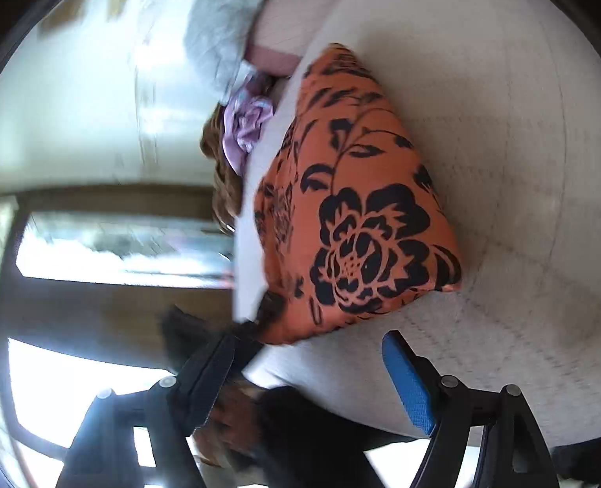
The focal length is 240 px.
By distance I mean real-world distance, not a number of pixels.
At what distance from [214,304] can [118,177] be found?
0.913m

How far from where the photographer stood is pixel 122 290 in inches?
36.76

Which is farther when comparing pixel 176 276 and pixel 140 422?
pixel 176 276

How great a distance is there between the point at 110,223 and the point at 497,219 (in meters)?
1.406

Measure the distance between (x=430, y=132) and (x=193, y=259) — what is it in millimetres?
1150

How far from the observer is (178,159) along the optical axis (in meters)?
1.091

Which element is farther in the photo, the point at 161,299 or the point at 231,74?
the point at 161,299

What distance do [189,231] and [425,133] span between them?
1.163 m

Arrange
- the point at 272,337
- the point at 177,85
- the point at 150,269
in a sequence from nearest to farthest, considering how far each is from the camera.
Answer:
the point at 272,337
the point at 177,85
the point at 150,269

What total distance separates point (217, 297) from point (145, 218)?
55.4cm

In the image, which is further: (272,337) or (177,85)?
(177,85)

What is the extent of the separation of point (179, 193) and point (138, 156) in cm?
32.4

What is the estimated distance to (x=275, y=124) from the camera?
49.5 cm

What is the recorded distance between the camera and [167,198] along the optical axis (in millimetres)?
1096

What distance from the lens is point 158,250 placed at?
1061mm

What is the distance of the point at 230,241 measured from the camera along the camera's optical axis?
115.8cm

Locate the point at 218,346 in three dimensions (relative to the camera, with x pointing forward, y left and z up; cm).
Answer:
(9.3, 3.5, -4.3)

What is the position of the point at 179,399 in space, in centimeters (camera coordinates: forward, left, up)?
(6.0, 4.1, -5.0)

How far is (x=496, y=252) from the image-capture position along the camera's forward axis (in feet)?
0.292

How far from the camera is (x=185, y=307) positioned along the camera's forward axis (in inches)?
39.59

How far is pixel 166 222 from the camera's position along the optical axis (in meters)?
1.072

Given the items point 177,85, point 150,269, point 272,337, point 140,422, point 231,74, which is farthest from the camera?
point 150,269

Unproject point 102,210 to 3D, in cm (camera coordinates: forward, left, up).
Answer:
(95.7, 105.1, 20.2)
